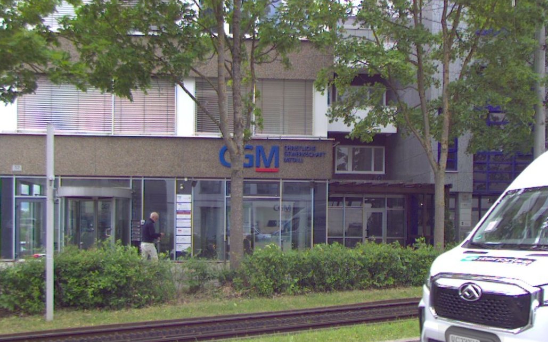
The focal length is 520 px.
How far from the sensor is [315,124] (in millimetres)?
18611

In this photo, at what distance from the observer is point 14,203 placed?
17.5m

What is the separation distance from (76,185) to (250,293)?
8.47 m

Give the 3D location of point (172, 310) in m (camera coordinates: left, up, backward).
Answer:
(1.81, -2.38, -9.10)

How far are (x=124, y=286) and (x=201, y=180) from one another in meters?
8.81

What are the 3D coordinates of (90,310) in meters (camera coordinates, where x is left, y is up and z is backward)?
(3.13, -2.28, -8.70)

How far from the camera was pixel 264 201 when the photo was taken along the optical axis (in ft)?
61.8

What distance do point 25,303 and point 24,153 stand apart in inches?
398

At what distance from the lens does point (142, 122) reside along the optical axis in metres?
18.1

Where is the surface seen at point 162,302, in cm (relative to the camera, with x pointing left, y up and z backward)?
(209, -235, -953)

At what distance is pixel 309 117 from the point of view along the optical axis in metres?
18.5

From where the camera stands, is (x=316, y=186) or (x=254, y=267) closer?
(x=254, y=267)

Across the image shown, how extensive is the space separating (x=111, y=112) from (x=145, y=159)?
196 cm

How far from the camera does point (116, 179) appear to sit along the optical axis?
703 inches

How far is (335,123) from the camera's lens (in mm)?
28202

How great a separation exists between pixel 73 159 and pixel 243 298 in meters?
9.98

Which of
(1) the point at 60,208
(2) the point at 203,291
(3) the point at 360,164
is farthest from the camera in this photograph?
(3) the point at 360,164

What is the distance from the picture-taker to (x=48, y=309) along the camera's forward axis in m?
8.53

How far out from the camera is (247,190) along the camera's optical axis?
18162mm

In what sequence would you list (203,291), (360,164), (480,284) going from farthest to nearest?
(360,164) > (203,291) > (480,284)

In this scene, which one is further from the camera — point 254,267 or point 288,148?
point 288,148

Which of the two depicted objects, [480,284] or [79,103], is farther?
[79,103]

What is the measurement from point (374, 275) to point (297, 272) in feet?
7.37
